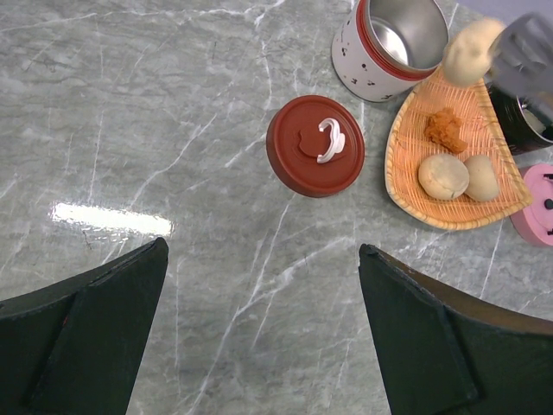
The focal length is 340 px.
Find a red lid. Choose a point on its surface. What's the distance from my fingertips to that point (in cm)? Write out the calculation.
Where the fingertips would meet: pixel (261, 250), depth ≈ 14.9 cm
Red lid: pixel (296, 142), depth ≈ 36.8 cm
Ahead = object depth - fingertip depth = 36.8 - 14.9 = 21.9 cm
Right of the fingertips ≈ 2.9 cm
Down from the fingertips ≈ -9.1 cm
Total distance = sqrt(ahead^2 + right^2 + down^2) = sqrt(21.9^2 + 2.9^2 + (-9.1)^2) = 23.9 cm
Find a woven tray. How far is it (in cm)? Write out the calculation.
Location: (461, 213)
Edge pixels: (415, 88), (473, 227)
Span in pixels = sqrt((473 - 415)^2 + (227 - 88)^2) = 151 px
Physical span ≈ 18.7 cm
Distance = focal length * physical span / span in pixels = 340 * 18.7 / 151 = 42.1 cm
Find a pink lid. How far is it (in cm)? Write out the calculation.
Location: (532, 222)
Edge pixels: (531, 167), (531, 244)
Span in pixels = 244 - 167 = 77 px
Physical span ≈ 11.1 cm
Distance = focal length * physical span / span in pixels = 340 * 11.1 / 77 = 49.0 cm
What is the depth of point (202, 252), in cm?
33.1
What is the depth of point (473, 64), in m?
0.297
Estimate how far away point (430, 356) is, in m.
0.080
